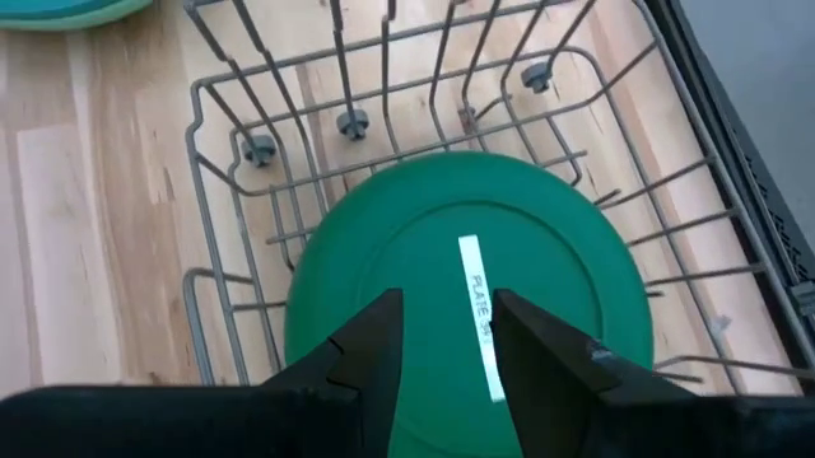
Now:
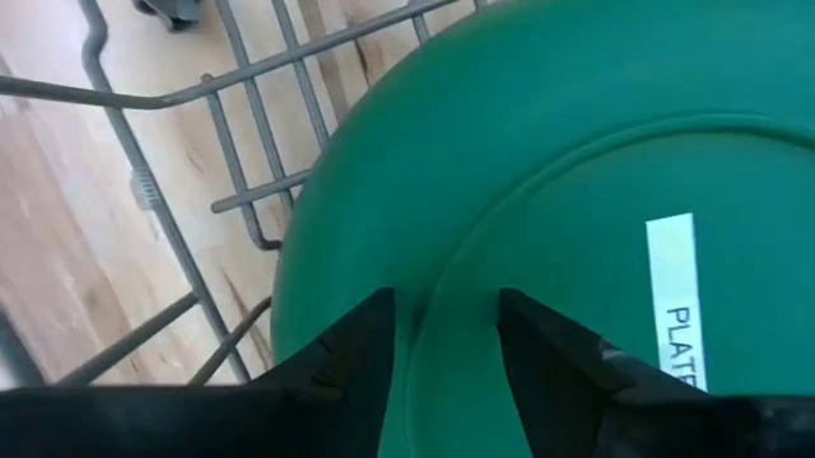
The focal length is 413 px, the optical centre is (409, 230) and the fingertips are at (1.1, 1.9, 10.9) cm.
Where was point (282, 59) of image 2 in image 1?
[308, 180]
